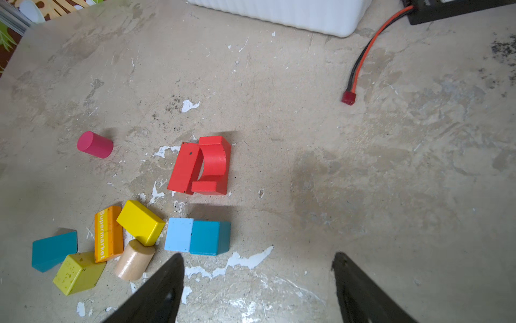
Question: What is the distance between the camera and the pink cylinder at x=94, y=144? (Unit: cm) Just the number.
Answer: 26.2

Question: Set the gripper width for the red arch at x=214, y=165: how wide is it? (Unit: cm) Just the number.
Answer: 7.1

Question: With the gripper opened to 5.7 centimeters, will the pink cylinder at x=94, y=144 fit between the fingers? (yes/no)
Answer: yes

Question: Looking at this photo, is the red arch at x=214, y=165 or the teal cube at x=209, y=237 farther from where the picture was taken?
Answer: red arch

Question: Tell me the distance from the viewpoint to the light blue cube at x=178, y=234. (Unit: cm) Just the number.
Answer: 18.6

